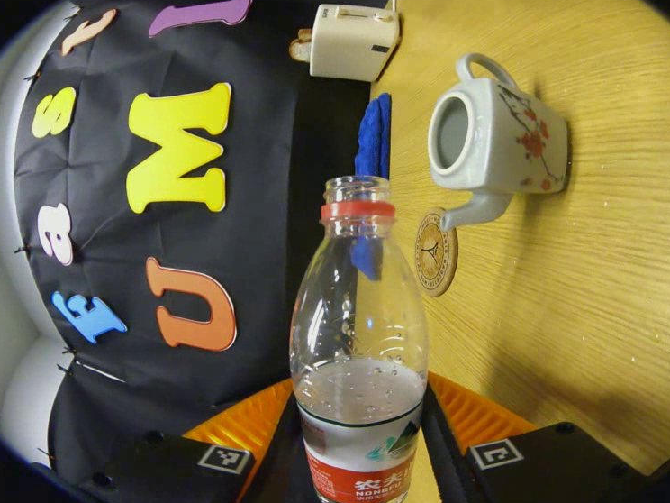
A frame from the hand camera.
[INFO] further back: pixel (x=357, y=117) or pixel (x=391, y=271): Pixel (x=357, y=117)
[INFO] pixel (x=305, y=119) farther than pixel (x=303, y=350) by: 46.4 cm
[INFO] proximity winner pixel (x=210, y=187) vs pixel (x=189, y=323): Pixel (x=210, y=187)
